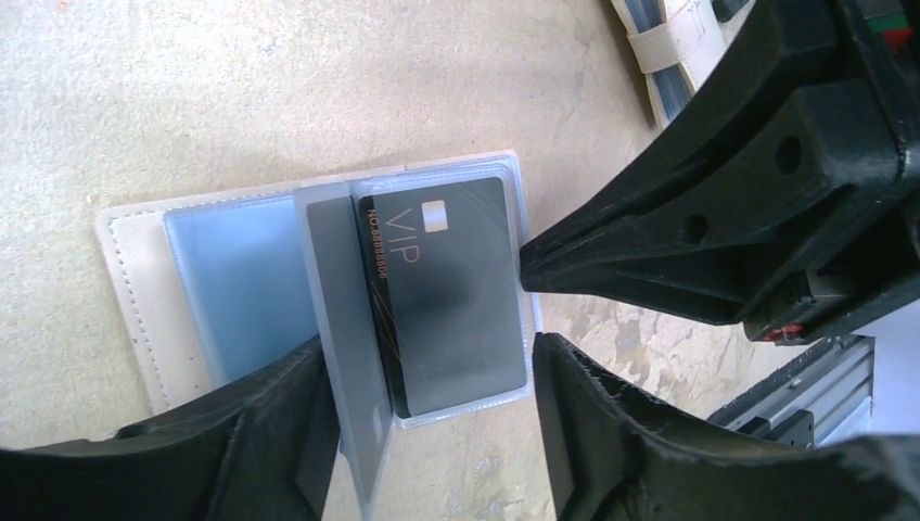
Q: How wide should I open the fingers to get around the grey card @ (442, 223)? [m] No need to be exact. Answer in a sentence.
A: A grasp on the grey card @ (442, 223) requires a jaw opening of about 0.05 m.
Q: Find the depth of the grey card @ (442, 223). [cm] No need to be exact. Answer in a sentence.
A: In camera coordinates, the grey card @ (442, 223) has a depth of 17 cm.
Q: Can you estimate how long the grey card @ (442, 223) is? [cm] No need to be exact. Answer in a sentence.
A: The span of the grey card @ (442, 223) along its longest direction is 8 cm.
